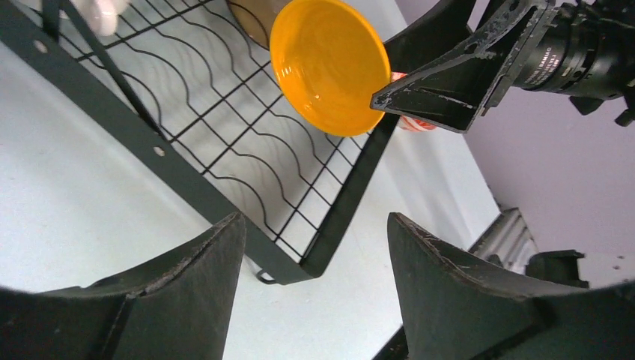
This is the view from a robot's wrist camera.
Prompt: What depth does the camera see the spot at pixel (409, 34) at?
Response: 0.282 meters or so.

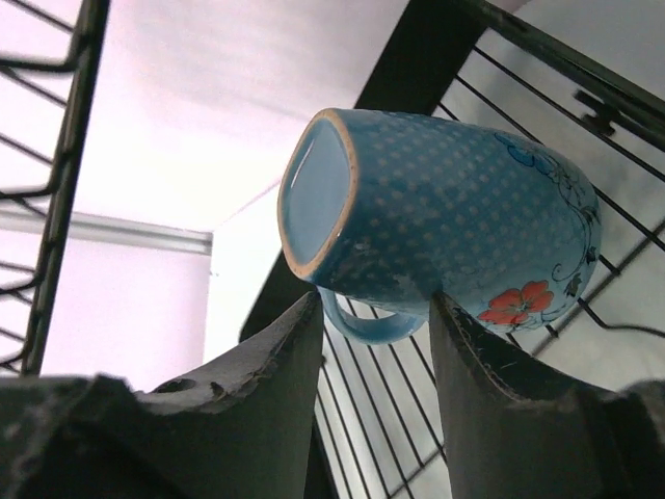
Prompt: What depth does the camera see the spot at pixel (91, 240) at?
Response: 0.671 meters or so.

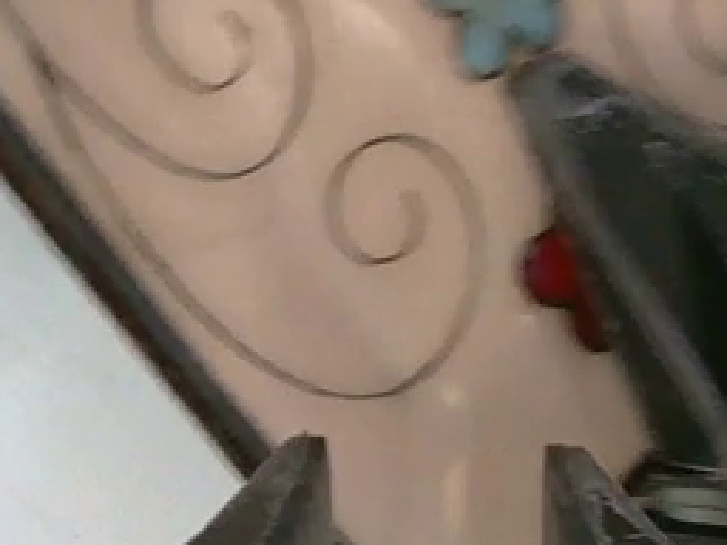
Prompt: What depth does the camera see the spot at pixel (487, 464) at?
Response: 0.214 meters or so.

